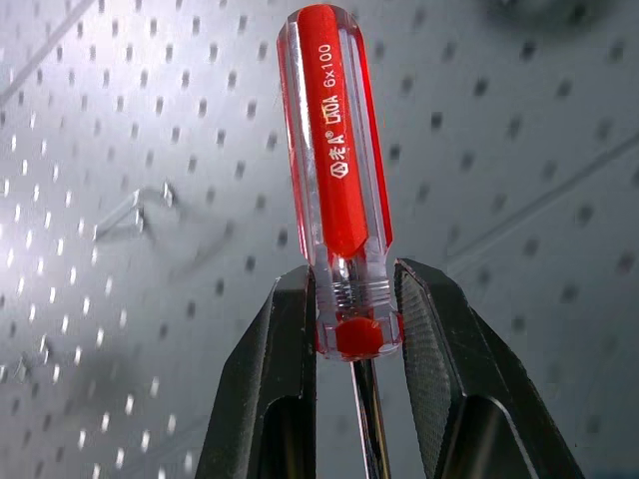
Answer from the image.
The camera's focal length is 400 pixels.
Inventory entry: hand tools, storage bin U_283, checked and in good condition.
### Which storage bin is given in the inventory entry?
U_283

### Please compare pixel (40, 215) and the screwdriver at (335, 169) and say which is nearer to the camera. Tell me briefly.
The screwdriver at (335, 169).

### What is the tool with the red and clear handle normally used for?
Turning screws

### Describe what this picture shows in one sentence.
A black gripper holds a screwdriver with a red and clear handle in front of a grey perforated panel with some metal hooks on it.

### Check: pixel (37, 193) nearer than 20 cm to camera?
No

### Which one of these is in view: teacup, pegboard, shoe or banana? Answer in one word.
Pegboard

### I want the one farther from the camera, pixel (568, 286) or pixel (300, 291). Tell me briefly.
It's pixel (568, 286).

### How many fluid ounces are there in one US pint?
16 fluid ounces

